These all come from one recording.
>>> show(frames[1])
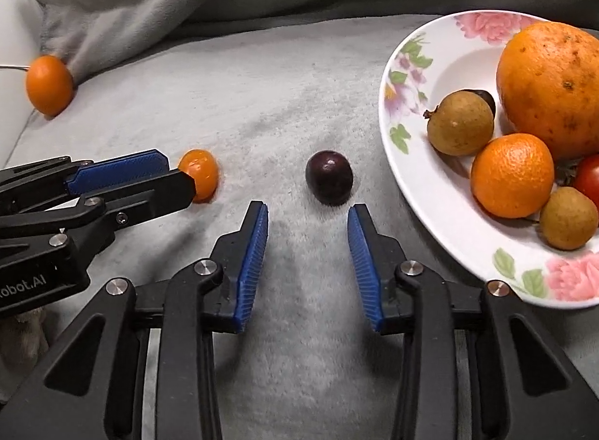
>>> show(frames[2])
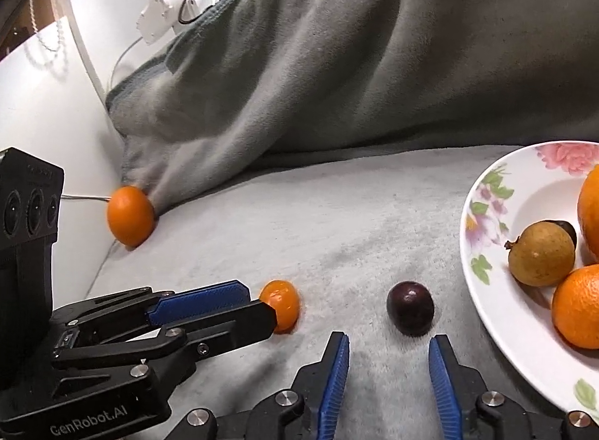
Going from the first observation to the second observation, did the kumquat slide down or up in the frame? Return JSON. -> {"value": "down"}
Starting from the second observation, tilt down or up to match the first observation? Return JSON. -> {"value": "down"}
